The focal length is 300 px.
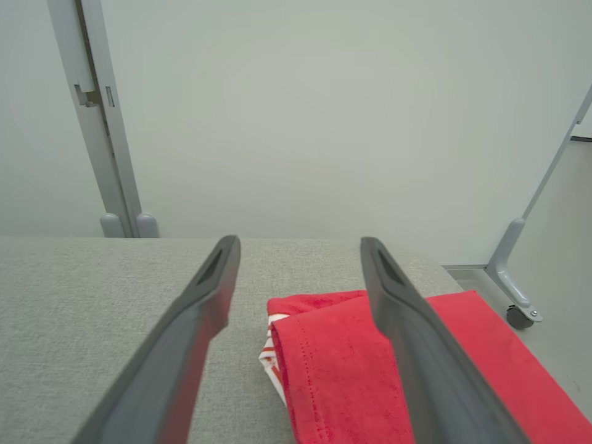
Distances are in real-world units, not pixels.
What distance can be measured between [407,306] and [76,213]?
763 millimetres

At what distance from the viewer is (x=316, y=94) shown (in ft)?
1.923

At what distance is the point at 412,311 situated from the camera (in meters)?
0.076

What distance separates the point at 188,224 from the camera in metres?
0.703

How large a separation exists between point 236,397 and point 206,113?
0.506 m

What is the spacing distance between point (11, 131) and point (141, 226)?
29.5 centimetres

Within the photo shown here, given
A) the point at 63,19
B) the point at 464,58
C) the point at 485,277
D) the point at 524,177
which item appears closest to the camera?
the point at 63,19

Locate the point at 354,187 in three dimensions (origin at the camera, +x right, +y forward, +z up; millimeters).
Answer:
(135, 703, 78)

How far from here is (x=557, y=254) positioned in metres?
1.203

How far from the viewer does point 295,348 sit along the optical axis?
0.185 meters

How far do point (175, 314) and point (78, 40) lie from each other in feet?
2.048

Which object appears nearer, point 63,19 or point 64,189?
point 63,19

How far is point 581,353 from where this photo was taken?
81.0 centimetres

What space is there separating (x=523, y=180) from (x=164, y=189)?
847mm

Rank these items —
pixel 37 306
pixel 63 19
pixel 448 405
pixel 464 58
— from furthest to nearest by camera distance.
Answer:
1. pixel 464 58
2. pixel 63 19
3. pixel 37 306
4. pixel 448 405

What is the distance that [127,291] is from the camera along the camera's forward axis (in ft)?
0.989

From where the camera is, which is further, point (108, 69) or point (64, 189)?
point (64, 189)

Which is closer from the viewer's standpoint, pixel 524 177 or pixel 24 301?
pixel 24 301

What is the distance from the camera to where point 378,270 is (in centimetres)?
9.0

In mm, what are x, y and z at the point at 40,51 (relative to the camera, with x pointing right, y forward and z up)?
(-430, 483, 287)

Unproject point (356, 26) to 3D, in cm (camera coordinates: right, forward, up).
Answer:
(10.8, 53.7, 34.7)

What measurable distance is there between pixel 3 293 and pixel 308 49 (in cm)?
55.7

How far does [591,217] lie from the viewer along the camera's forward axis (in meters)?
1.491
